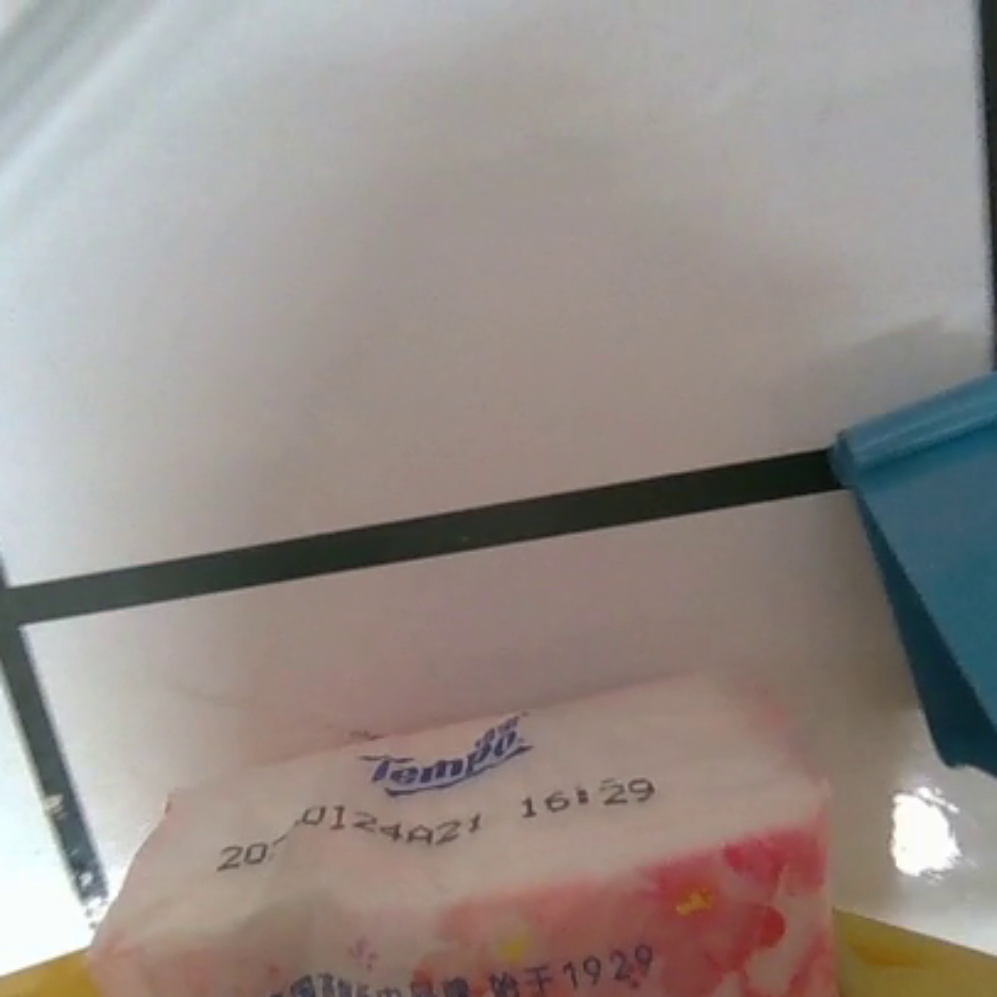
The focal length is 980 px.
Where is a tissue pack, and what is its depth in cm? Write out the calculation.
Position in the image: (493, 961)
Opposite edges: (97, 931), (833, 931)
Size in the image = 833 − 97 = 736 px
True size ≈ 5.2 cm
Depth = focal length × true size / size in the image = 980 × 5.2 / 736 = 6.9 cm
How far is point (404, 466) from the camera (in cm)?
9.1
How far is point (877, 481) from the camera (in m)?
0.084
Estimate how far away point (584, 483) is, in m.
0.091
